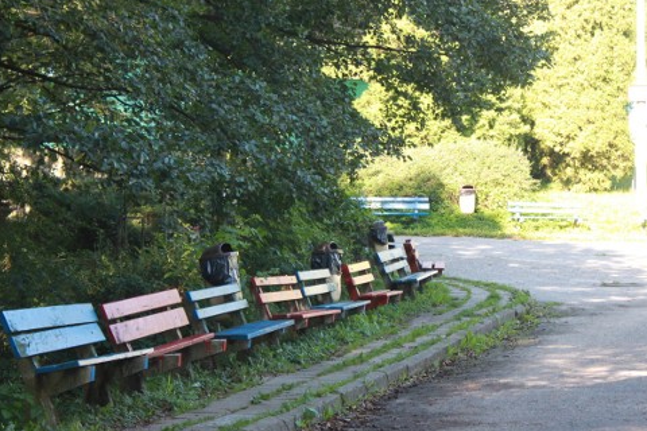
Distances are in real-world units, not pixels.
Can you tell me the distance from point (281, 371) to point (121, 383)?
2.06 meters

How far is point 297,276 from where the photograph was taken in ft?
41.5

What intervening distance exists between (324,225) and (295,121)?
5.10 metres

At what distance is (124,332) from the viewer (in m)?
8.52

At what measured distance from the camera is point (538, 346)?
12411mm

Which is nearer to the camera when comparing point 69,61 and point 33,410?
point 33,410

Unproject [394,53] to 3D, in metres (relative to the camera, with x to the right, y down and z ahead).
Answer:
(1.02, -2.34, 15.88)

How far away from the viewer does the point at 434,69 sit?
15.5m

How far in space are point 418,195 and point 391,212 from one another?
5.40 feet

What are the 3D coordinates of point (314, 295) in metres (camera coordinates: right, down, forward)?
(-0.11, 1.01, 13.83)

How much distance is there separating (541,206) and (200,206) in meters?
21.7

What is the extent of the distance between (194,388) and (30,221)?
6.25 m

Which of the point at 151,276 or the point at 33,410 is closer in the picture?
the point at 33,410

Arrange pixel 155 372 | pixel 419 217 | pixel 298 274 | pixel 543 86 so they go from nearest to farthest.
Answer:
1. pixel 155 372
2. pixel 298 274
3. pixel 419 217
4. pixel 543 86

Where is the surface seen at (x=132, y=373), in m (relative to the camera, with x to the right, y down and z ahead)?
(-1.41, 1.17, 8.17)

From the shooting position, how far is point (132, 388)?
8.53m

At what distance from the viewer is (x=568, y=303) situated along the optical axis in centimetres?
1675

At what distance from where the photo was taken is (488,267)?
75.1ft

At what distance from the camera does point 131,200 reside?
422 inches

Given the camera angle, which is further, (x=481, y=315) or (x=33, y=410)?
(x=481, y=315)

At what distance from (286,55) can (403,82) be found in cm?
272

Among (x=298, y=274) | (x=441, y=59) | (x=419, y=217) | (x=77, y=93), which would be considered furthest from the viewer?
(x=419, y=217)

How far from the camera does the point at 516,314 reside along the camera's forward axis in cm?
1520
